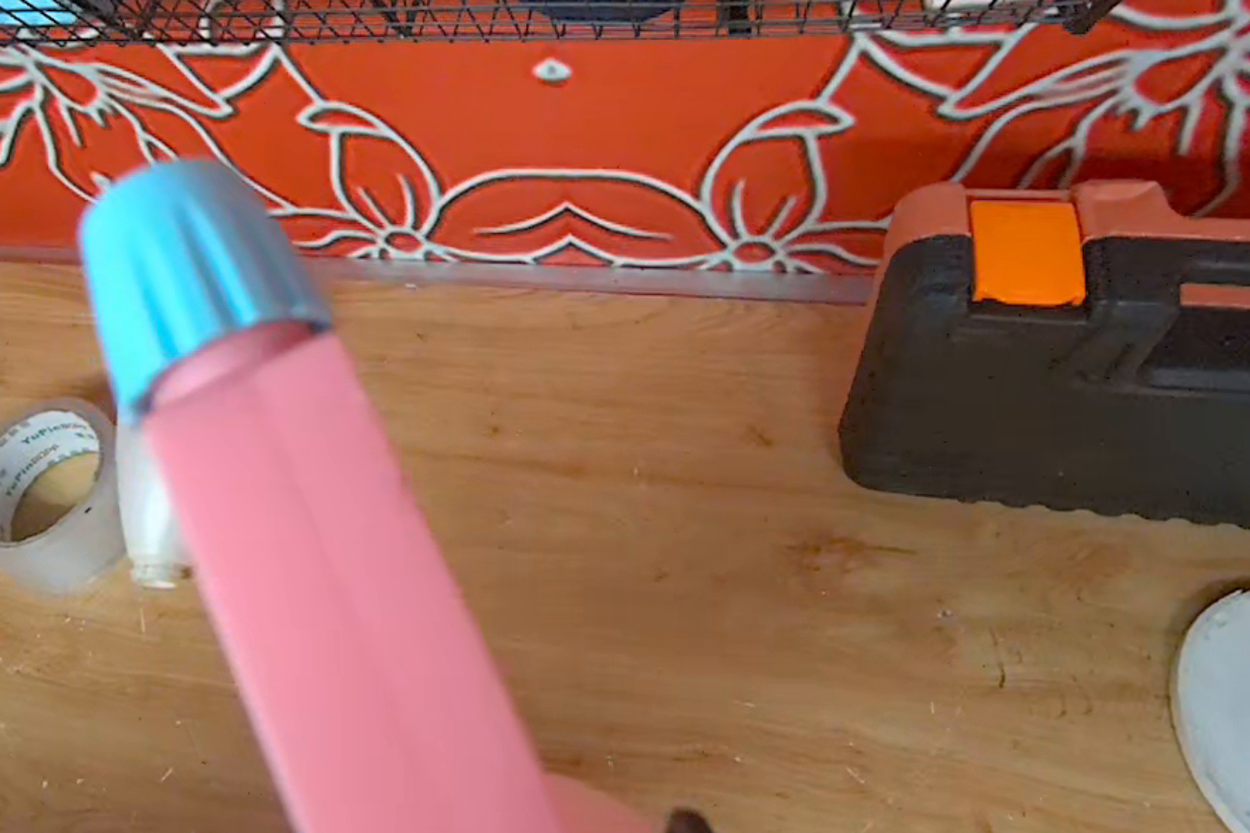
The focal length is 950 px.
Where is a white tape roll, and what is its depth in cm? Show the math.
Position in the image: (60, 432)
Opposite edges: (29, 412), (42, 593)
Apparent span = sqrt((42 - 29)**2 + (593 - 412)**2) = 181 px
Real span ~ 9.9 cm
Distance = focal length * real span / apparent span = 950 * 9.9 / 181 = 52.0 cm
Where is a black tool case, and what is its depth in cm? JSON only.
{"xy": [1110, 355], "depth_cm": 33.8}
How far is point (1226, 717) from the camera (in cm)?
40.3
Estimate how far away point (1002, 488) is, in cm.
45.5
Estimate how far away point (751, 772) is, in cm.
42.9
